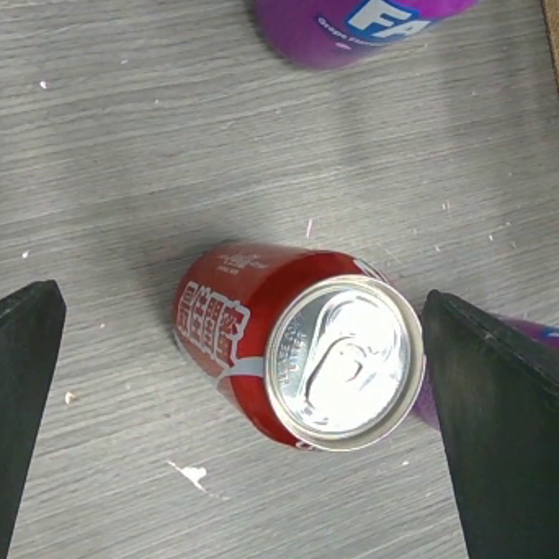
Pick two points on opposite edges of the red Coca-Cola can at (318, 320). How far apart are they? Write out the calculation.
Actual size ≈ 6.0 cm
Edges: (236, 403), (371, 268)
Size in the image = √((371 − 236)² + (403 − 268)²) = 191 px
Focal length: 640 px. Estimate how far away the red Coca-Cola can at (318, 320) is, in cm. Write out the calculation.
Distance from the camera = focal length × actual size / size in the image = 640 × 6.0 / 191 = 20.1 cm
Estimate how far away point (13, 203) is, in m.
0.271
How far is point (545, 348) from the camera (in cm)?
10.5
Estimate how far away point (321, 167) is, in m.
0.314
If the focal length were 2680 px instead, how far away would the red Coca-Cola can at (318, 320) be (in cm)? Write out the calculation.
Distance from the camera = focal length × actual size / size in the image = 2680 × 6.0 / 191 = 84.2 cm
